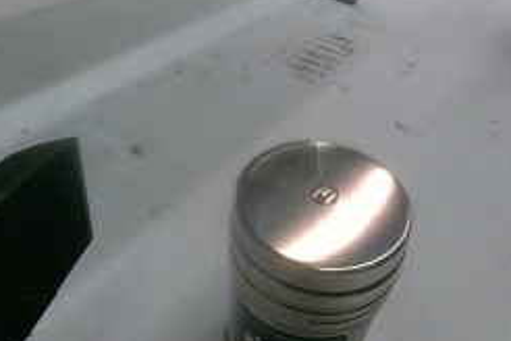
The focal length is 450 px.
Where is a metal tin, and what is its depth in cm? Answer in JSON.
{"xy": [320, 267], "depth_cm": 8.7}
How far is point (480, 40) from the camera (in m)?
0.353
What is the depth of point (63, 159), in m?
0.081
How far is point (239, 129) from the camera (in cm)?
24.3
